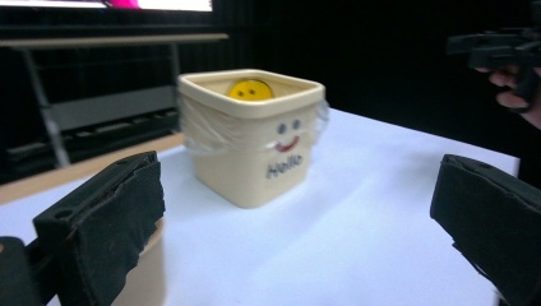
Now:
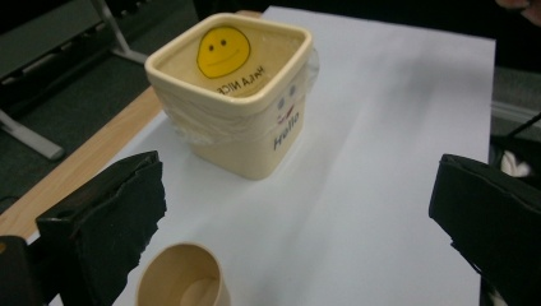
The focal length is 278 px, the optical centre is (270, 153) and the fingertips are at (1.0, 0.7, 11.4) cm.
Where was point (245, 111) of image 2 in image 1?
[244, 113]
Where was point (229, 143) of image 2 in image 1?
[225, 153]
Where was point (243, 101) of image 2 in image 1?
[243, 102]
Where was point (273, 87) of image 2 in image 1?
[276, 102]
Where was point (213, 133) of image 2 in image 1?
[215, 141]
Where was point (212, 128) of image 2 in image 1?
[214, 135]
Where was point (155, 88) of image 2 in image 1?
[181, 96]
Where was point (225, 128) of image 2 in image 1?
[225, 133]
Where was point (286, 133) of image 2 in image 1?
[284, 168]
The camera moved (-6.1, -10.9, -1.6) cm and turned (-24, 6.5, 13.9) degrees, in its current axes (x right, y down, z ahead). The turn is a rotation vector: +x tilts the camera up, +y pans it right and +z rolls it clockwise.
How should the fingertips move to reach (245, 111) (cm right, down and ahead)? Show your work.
In image 1: (244, 113)
Lens distortion: small
With the camera's turn undone = (244, 113) rotated by (24, -6.5, -13.9) degrees = (178, -9)
Shift in y = -9 - 111 = -120 px
Pixels from centre = -9 - 153 = -162 px
Depth = (focal length × move down - pixels from centre × move ahead) / shift = (278 × (-10.9) - (-162) × (-1.6)) / (-120) = (-3030.2 - 259.2) / (-120) = -3289.4 / (-120) = 27.4 cm
Right of the camera = (x - centre x) × depth / focal length = (245 - 270) × 27.4 / 278 = -2.5 cm
Down from the camera = (y - centre y) × depth / focal length = (111 - 153) × 27.4 / 278 = -4.1 cm
Offset = (right, down, depth) - fingertips = (-2.5, -4.1, 27.4) - (1.0, 0.7, 11.4) = (-3.5, -4.8, 16.0) cm
Would closing now pinch that exact spot? no
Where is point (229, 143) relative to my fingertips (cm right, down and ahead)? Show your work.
In image 1: (225, 153)
Lens distortion: small
With the camera's turn undone = (225, 153) rotated by (24, -6.5, -13.9) degrees = (173, 46)
Shift in y = 46 - 143 = -97 px
Pixels from centre = 46 - 153 = -107 px
Depth = (focal length × move down - pixels from centre × move ahead) / shift = (278 × (-10.9) - (-107) × (-1.6)) / (-97) = (-3030.2 - 171.2) / (-97) = -3201.4 / (-97) = 33.0 cm
Right of the camera = (x - centre x) × depth / focal length = (229 - 270) × 33.0 / 278 = -4.9 cm
Down from the camera = (y - centre y) × depth / focal length = (143 - 153) × 33.0 / 278 = -1.2 cm
Offset = (right, down, depth) - fingertips = (-4.9, -1.2, 33.0) - (1.0, 0.7, 11.4) = (-5.9, -1.9, 21.6) cm
Would closing now pinch that exact spot? no
